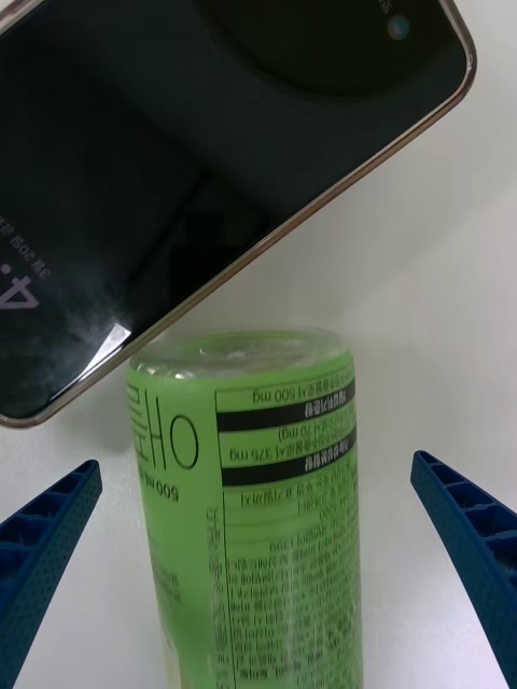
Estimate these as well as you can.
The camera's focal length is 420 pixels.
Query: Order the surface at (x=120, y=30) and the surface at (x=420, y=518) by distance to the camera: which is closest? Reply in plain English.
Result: Comparing how far the surface at (x=120, y=30) and the surface at (x=420, y=518) are from the camera, the nearer is the surface at (x=120, y=30).
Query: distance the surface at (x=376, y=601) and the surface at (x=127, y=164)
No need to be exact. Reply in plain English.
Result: The segment joining the surface at (x=376, y=601) and the surface at (x=127, y=164) has a length of 19 cm.
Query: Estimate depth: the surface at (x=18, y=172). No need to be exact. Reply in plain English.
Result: The surface at (x=18, y=172) sits 10 cm from the camera.
